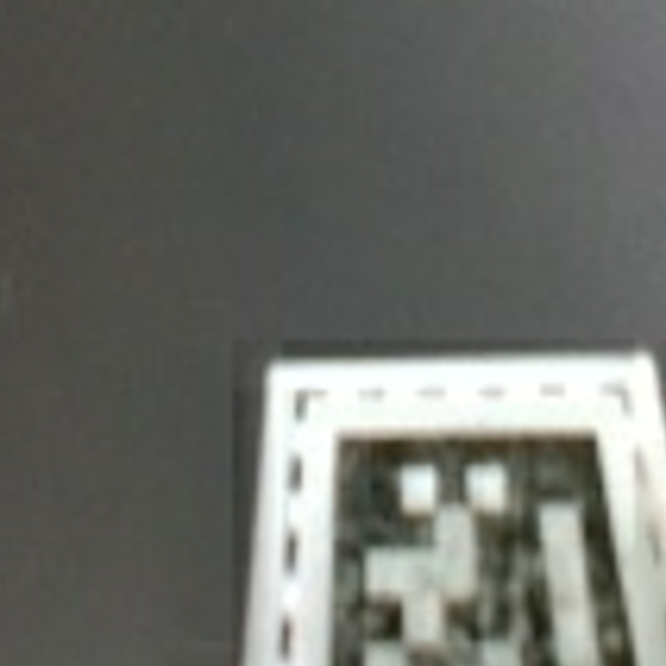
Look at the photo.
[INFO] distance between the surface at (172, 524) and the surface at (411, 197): 6 cm
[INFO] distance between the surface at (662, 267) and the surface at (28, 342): 13 cm
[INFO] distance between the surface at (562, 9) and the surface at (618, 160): 2 cm
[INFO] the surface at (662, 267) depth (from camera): 18 cm
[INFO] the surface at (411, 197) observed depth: 19 cm
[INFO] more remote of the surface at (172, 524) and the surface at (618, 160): the surface at (172, 524)
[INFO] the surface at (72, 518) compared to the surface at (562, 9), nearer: the surface at (562, 9)
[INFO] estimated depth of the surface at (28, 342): 21 cm
